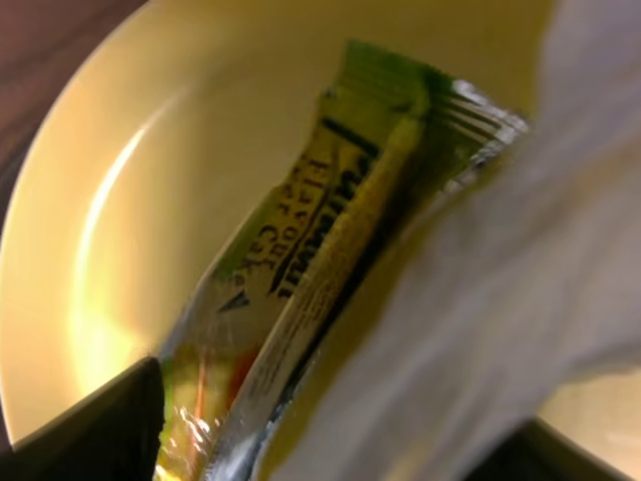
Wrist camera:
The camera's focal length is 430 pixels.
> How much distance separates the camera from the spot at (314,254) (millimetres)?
That's 82 millimetres.
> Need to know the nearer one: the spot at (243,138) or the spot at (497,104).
The nearer one is the spot at (497,104).
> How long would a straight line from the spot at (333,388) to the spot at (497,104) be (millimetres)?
Around 70 millimetres, point to point.
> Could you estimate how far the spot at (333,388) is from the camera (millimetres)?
That's 101 millimetres.
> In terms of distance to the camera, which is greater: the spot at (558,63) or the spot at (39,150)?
The spot at (39,150) is more distant.
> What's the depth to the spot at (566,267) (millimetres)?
Its depth is about 85 millimetres.
